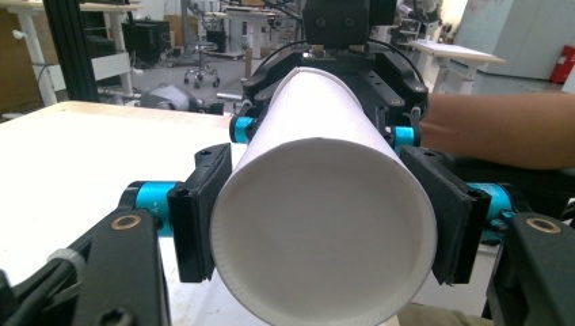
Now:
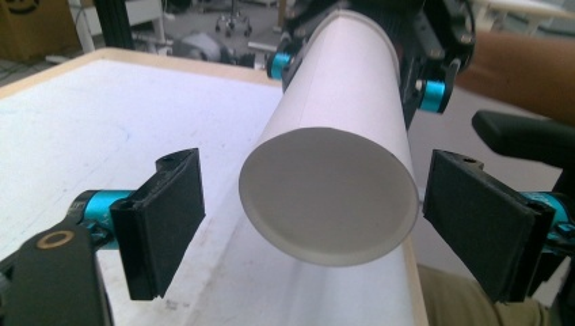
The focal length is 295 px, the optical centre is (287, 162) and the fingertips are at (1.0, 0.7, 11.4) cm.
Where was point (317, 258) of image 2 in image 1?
[269, 271]
